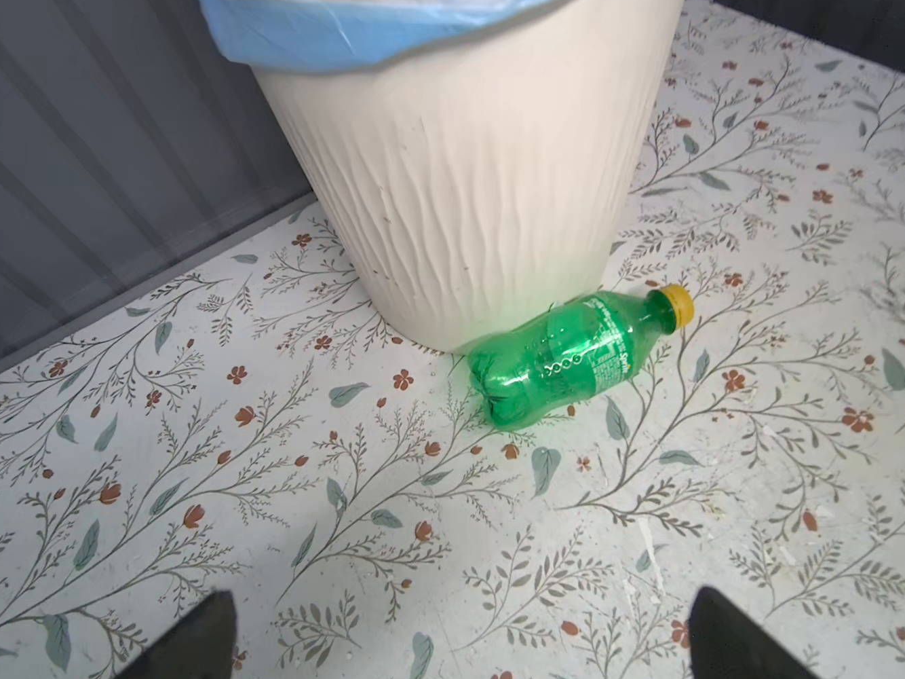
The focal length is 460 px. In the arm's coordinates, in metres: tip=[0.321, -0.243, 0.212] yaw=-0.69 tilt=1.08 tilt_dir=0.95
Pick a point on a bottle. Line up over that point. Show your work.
Bottle: pixel (538, 366)
Spot straight below the gripper: (504, 669)
Gap right in the image: about 0.035 m
Gap up in the image: about 0.147 m
Image right, in the arm's axes = (cos(yaw), sin(yaw)) = (cos(-0.69), sin(-0.69)) = (0.771, -0.637)
Image up, in the arm's axes = (-sin(yaw), cos(yaw)) = (0.637, 0.771)
Move = gap right * image right + gap up * image up = 0.035 * (0.771, -0.637) + 0.147 * (0.637, 0.771) = (0.121, 0.091) m
Target = tip + move = (0.321, -0.243) + (0.121, 0.091) = (0.442, -0.152) m
Length of the move = sqrt(0.121^2 + 0.091^2) = 0.151 m
Already lined up (within 0.02 m)? 0.151 >= 0.02, so no
